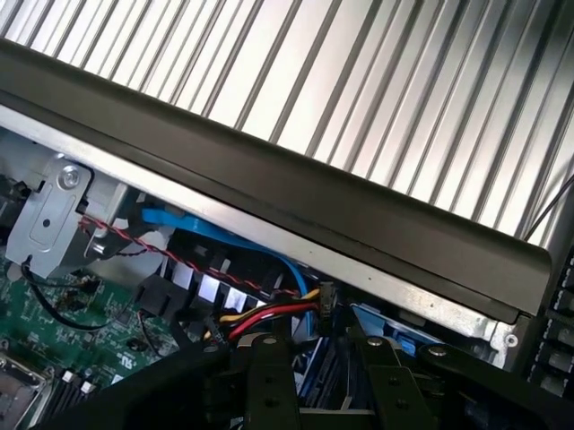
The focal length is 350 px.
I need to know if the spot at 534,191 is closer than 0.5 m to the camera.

Yep.

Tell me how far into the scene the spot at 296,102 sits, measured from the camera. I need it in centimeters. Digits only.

36.4

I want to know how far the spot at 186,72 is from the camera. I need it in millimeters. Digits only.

383

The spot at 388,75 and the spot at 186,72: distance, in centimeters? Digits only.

21.6

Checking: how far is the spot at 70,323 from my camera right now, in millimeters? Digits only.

319

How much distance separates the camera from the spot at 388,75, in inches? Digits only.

14.0

